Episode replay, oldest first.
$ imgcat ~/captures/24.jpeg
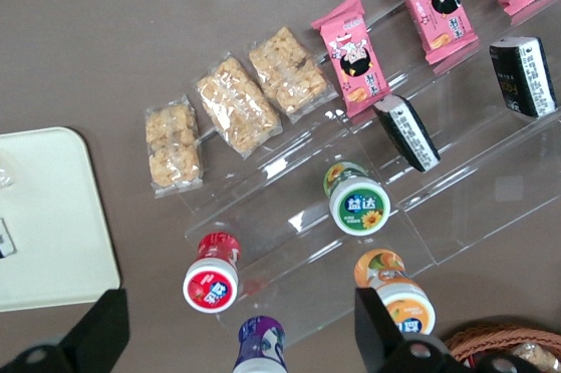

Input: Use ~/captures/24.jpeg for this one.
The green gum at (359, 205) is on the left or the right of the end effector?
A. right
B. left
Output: A.
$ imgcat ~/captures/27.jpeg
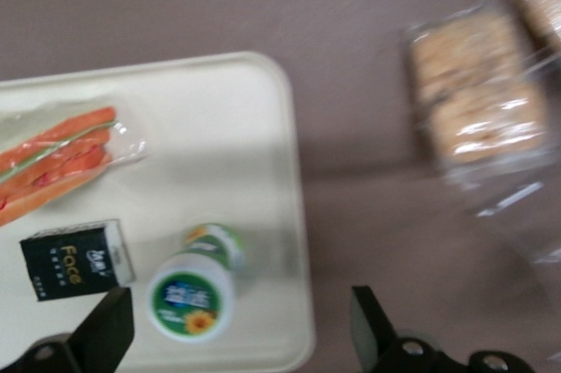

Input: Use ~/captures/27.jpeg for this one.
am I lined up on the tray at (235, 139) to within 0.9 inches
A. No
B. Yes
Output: A.
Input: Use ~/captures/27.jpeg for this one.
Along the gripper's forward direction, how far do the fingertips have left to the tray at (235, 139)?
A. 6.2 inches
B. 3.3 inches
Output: A.
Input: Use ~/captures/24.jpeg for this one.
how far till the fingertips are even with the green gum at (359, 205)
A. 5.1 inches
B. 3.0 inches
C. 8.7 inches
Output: C.
